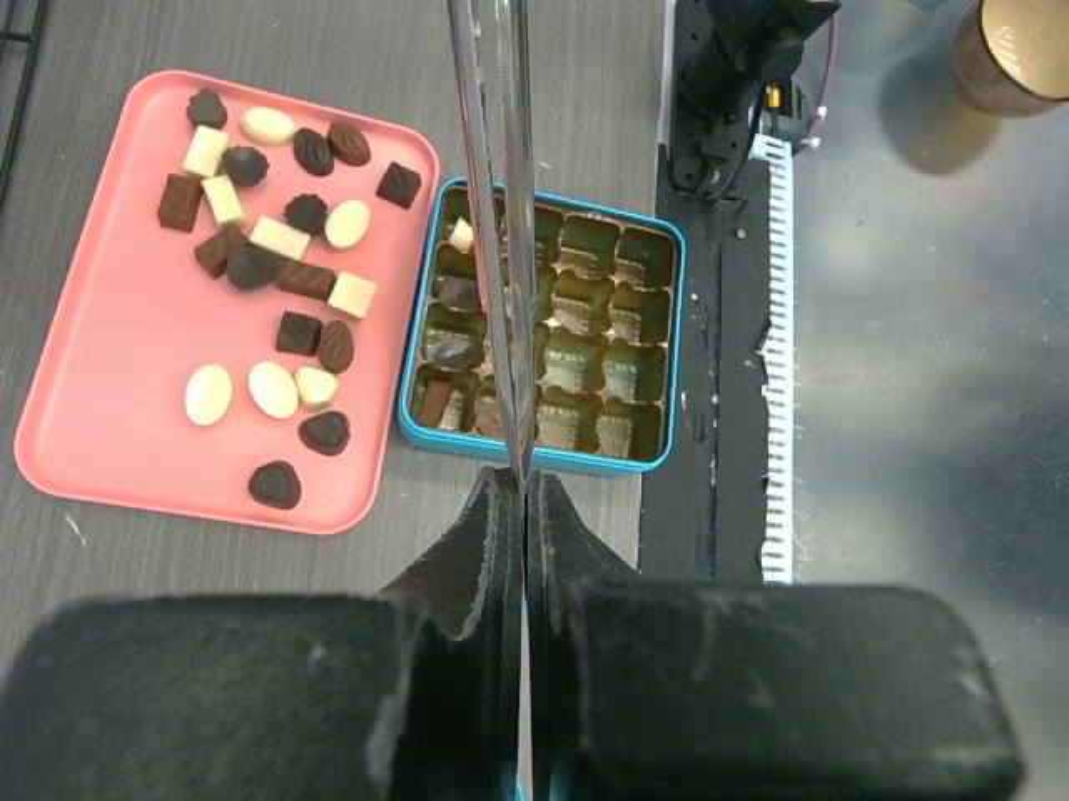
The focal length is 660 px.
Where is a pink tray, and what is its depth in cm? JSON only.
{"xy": [106, 434], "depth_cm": 41.5}
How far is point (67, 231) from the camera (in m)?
0.44
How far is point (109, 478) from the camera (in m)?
0.41
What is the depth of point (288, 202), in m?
0.46
